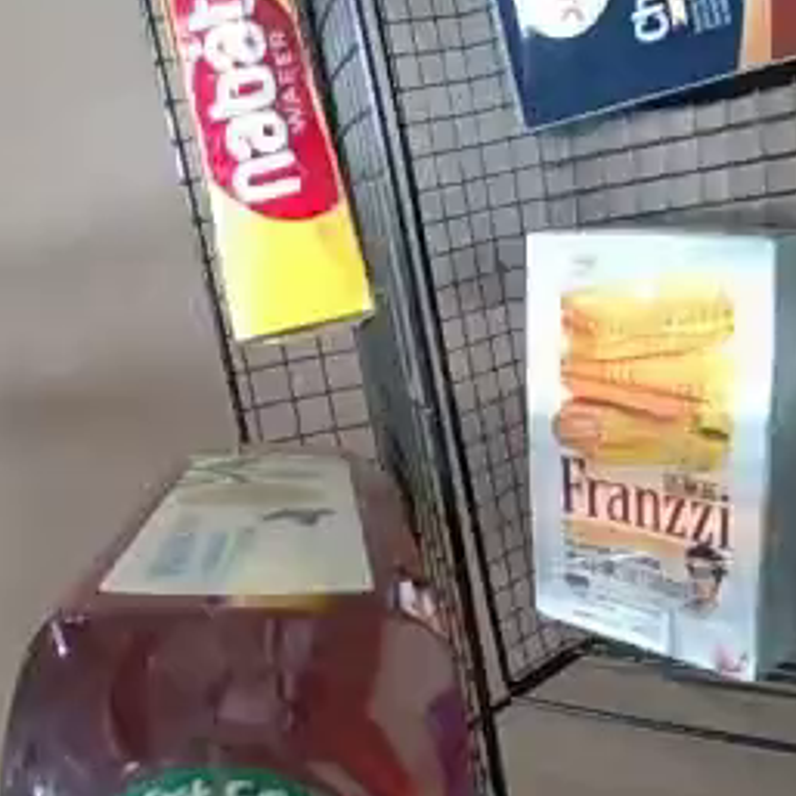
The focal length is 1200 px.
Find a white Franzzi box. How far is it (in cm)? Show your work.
Pixel: (670, 447)
Endpoints: (672, 227), (672, 658)
Span in the image = 658 − 227 = 431 px
Real span ≈ 15.7 cm
Distance from the camera = focal length × real span / span in the image = 1200 × 15.7 / 431 = 43.7 cm
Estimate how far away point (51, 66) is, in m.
0.708
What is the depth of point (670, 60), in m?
0.373
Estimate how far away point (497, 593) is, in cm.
55.8
